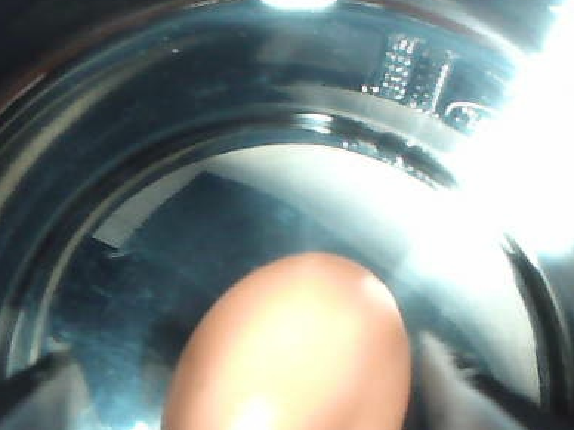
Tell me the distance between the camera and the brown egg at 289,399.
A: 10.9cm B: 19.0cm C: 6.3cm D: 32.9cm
A: 10.9cm
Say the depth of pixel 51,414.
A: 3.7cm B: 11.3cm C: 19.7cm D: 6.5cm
B: 11.3cm
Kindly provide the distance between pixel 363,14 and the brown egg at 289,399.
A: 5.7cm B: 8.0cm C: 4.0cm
B: 8.0cm
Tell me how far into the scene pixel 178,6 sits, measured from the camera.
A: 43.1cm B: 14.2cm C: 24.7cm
B: 14.2cm
